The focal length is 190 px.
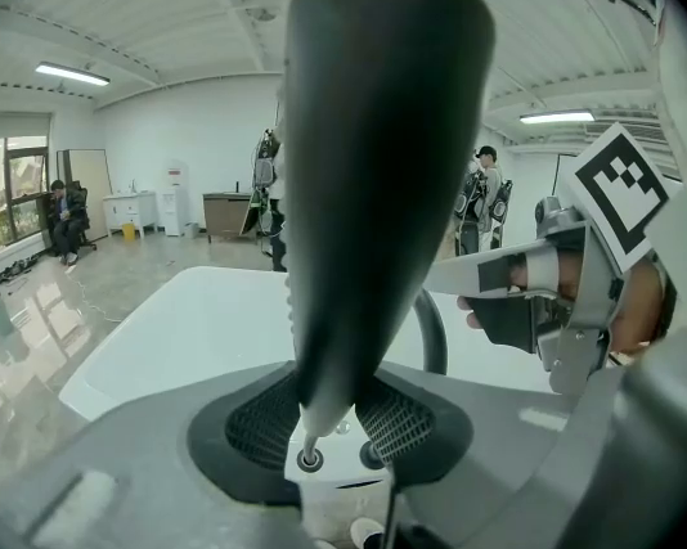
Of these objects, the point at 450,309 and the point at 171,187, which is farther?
the point at 171,187

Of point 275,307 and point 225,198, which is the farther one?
point 225,198

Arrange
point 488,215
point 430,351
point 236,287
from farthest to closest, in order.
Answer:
point 488,215 > point 236,287 > point 430,351

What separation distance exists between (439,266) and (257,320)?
59.5 centimetres

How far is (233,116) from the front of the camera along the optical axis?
7.046 feet

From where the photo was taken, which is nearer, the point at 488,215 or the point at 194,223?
the point at 488,215

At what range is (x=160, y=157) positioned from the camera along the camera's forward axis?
2.040 m

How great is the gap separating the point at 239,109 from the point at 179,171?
137.5cm

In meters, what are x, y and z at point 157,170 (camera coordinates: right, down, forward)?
(-3.016, -1.719, 2.113)

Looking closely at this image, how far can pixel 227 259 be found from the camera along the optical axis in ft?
6.748

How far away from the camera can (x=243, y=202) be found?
7.633ft

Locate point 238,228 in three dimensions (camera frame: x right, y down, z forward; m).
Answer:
(-1.473, -0.656, 2.464)

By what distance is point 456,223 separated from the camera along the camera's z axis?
59.19 inches

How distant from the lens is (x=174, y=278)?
0.620 m

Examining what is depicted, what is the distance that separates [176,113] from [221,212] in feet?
6.425

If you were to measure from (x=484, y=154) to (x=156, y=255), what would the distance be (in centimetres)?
405.1

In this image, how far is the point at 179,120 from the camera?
189.5 cm

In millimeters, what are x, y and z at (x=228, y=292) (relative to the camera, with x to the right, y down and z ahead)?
(-429, 71, 653)

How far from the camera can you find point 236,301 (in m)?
0.626

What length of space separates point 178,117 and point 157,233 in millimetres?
1992

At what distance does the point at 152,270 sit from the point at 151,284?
0.337m

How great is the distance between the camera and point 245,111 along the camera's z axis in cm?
216.4

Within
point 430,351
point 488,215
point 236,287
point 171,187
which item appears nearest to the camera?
point 430,351
